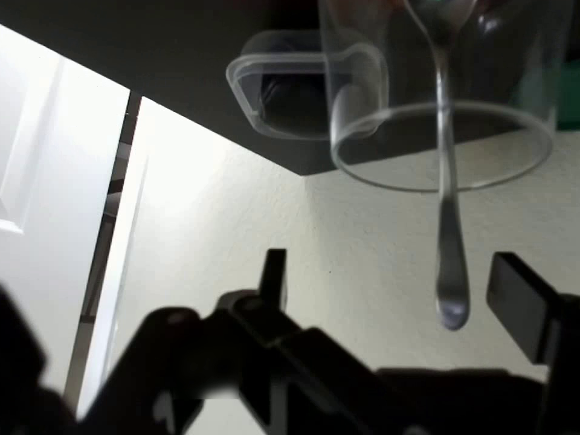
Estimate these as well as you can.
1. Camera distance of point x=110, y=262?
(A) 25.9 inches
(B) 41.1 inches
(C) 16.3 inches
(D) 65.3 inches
A
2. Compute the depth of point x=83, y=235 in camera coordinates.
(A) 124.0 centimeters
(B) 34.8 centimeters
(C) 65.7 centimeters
C
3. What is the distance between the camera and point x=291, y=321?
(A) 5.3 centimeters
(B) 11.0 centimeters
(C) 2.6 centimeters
B
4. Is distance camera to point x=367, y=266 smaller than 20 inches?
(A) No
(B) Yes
B
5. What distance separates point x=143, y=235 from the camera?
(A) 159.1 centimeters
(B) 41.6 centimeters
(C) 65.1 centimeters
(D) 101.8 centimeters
C
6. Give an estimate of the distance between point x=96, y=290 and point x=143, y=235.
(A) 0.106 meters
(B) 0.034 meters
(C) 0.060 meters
A
